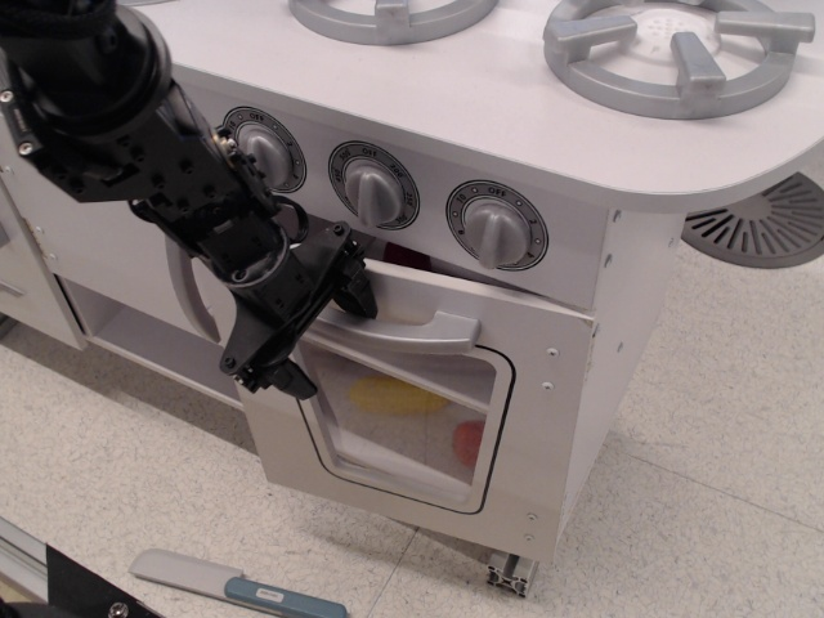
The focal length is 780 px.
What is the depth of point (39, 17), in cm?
21.4
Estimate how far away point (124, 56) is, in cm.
24.7
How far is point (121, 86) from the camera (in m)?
0.244
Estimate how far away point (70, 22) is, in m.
0.221
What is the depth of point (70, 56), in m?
0.223
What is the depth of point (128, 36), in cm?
24.9
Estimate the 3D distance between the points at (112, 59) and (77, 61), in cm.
2.0
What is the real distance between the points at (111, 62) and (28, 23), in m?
0.034
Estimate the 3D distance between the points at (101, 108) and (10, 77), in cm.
2.6
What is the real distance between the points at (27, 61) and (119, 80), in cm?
2.8
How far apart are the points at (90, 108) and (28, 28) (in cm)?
3.2
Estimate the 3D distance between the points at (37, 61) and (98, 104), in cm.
2.3
